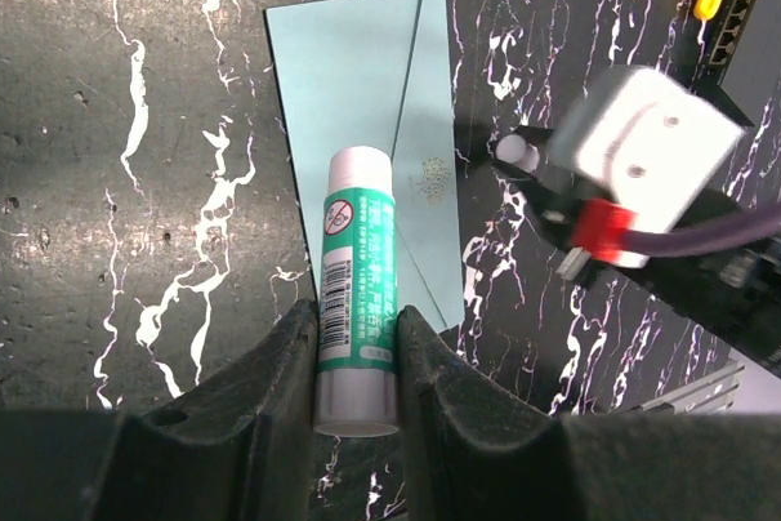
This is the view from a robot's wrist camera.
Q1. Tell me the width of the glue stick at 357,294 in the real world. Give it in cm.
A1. 1.8 cm

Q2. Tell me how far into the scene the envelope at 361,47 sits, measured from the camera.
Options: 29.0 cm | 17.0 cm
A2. 29.0 cm

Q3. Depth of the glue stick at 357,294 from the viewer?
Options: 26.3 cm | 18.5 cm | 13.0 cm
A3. 13.0 cm

